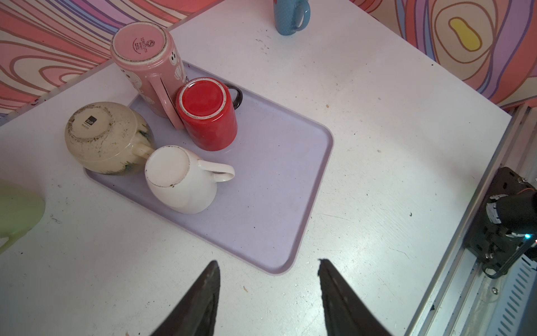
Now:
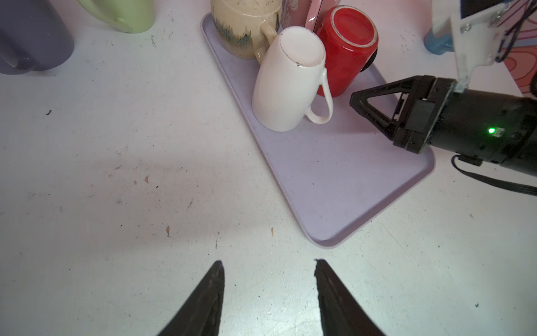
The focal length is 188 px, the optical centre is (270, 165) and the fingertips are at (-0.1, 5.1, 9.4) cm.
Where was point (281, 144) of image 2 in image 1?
[213, 216]
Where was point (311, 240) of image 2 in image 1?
[276, 271]
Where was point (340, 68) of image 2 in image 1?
[219, 129]
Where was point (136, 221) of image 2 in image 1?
out of view
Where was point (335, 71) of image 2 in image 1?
[216, 135]
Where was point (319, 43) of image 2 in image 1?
[178, 151]
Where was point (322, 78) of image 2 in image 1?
[201, 167]
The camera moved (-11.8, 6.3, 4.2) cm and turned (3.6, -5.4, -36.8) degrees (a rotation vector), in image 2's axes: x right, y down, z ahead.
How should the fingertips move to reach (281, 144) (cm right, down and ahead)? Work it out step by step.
In image 1: (213, 216)
Lens distortion: small
Corrected for the turn = (213, 216) rotated by (-3.6, 5.4, 36.8) degrees = (208, 188)
Shift in x = 208 - 281 = -73 px
Pixels from centre = 208 - 270 = -62 px
Depth = (focal length * move right - pixels from centre * move ahead) / shift = (188 * (-11.8) - (-62) * 4.2) / (-73) = (-2218.4 - (-260.4)) / (-73) = -1958 / (-73) = 26.8 cm
Right of the camera ≈ 1.6 cm
Down from the camera ≈ -2.7 cm
Offset = (right, down, depth) - fingertips = (1.6, -2.7, 26.8) - (-0.1, 5.1, 9.4) = (1.7, -7.8, 17.4) cm
Between the fingers? no
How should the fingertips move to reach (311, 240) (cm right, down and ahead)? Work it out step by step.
In image 1: (276, 271)
Lens distortion: small
Corrected for the turn = (276, 271) rotated by (-3.6, 5.4, 36.8) degrees = (223, 273)
Shift in x = 223 - 311 = -88 px
Pixels from centre = 223 - 270 = -47 px
Depth = (focal length * move right - pixels from centre * move ahead) / shift = (188 * (-11.8) - (-47) * 4.2) / (-88) = (-2218.4 - (-197.4)) / (-88) = -2021 / (-88) = 23.0 cm
Right of the camera ≈ 5.1 cm
Down from the camera ≈ 8.6 cm
Offset = (right, down, depth) - fingertips = (5.1, 8.6, 23.0) - (-0.1, 5.1, 9.4) = (5.2, 3.5, 13.6) cm
Between the fingers? no
